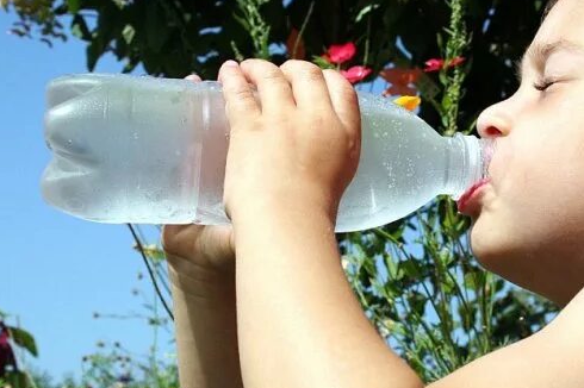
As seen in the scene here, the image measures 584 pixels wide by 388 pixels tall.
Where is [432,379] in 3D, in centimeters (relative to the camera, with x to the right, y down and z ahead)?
(32, 42, 281)

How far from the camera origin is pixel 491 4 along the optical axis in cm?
403

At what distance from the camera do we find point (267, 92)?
4.30 ft

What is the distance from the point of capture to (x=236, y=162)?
1.27 metres

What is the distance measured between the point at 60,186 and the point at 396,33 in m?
2.31

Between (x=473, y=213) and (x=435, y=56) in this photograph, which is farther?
(x=435, y=56)

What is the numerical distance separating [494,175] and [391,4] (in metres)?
2.42

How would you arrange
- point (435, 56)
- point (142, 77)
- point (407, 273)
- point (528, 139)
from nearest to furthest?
point (528, 139), point (142, 77), point (407, 273), point (435, 56)

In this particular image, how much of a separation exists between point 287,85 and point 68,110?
0.49 meters

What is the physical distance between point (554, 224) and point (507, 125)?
0.52 ft

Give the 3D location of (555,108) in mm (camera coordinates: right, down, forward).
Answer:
(308, -100, 1435)

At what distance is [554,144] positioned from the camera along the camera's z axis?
1.41 metres

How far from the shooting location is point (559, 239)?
4.58ft

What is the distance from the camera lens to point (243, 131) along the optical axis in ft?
4.22

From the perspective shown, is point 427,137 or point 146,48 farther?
point 146,48

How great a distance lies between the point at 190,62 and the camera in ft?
14.1

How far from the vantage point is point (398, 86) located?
2955mm

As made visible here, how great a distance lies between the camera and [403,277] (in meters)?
3.01

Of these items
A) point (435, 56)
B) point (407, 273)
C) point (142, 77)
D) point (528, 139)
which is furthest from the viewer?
point (435, 56)

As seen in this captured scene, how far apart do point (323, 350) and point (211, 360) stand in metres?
0.63

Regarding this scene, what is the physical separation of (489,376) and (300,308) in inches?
7.1

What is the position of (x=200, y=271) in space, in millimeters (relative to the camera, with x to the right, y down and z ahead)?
(-121, 104, 1653)

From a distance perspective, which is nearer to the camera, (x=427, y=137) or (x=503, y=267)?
(x=503, y=267)
